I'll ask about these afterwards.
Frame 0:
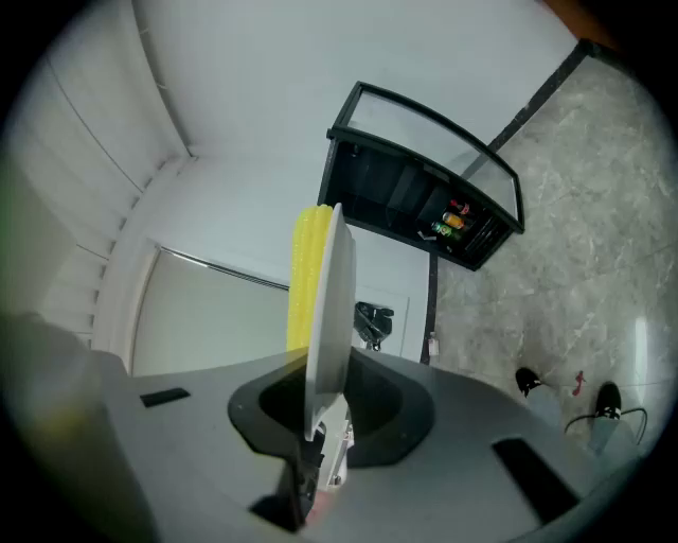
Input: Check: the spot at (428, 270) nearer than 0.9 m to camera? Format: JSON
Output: {"answer": false}
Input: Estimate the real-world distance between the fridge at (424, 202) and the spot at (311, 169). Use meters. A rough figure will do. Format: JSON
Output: {"answer_m": 0.99}
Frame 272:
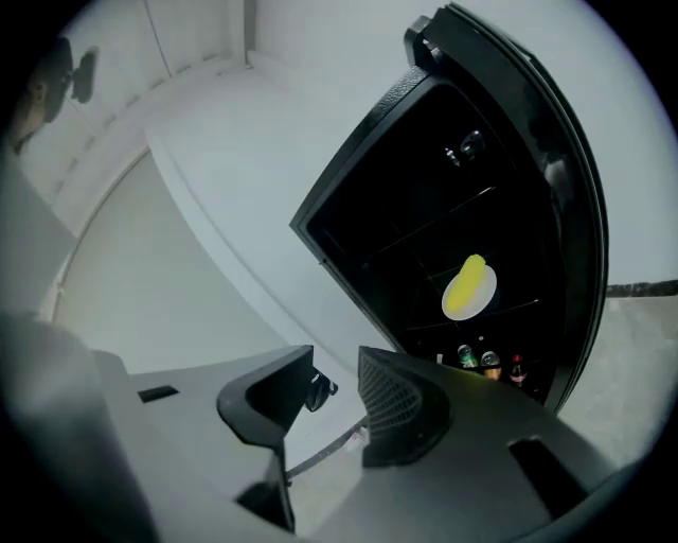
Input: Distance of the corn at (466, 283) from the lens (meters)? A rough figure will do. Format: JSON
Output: {"answer_m": 0.31}
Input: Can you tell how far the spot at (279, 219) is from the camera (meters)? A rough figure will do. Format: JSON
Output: {"answer_m": 0.70}
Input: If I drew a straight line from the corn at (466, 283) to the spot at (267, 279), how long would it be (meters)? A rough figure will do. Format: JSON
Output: {"answer_m": 0.72}
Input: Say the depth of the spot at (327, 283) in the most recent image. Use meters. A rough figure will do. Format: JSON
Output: {"answer_m": 0.75}
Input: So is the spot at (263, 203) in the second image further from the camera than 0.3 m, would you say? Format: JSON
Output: {"answer": true}
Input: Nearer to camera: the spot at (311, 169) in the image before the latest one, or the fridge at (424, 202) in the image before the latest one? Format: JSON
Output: {"answer": "fridge at (424, 202) in the image before the latest one"}
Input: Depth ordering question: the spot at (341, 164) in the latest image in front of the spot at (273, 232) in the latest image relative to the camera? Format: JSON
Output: {"answer": true}
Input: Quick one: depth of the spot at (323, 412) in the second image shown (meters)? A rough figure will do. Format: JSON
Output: {"answer_m": 0.72}
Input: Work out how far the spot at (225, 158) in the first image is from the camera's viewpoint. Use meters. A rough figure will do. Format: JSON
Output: {"answer_m": 1.22}
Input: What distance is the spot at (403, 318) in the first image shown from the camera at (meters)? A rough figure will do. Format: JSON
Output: {"answer_m": 1.11}
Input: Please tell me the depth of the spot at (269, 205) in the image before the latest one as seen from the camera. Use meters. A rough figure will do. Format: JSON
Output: {"answer_m": 1.15}
